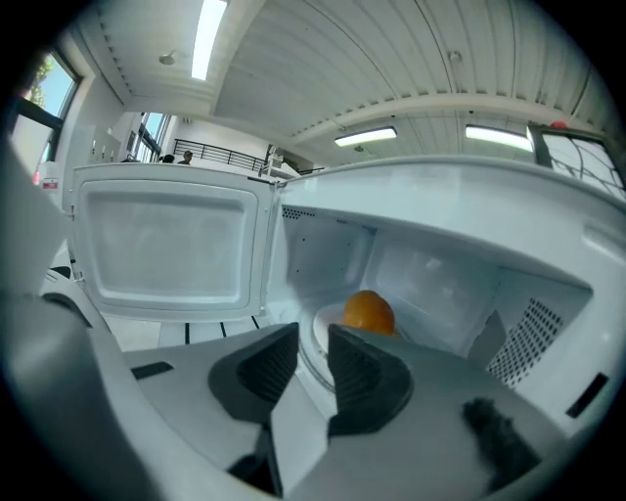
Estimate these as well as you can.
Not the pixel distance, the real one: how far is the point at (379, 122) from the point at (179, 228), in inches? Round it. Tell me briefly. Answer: ~111 in
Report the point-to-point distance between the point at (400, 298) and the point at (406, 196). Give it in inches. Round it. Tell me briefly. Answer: About 13 in, straight-line.
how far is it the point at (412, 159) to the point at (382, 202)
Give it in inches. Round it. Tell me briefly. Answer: ~1 in
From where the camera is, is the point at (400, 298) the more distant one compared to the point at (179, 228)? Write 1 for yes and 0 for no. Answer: 1
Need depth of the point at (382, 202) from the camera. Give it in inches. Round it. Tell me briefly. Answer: Depth: 3 in.
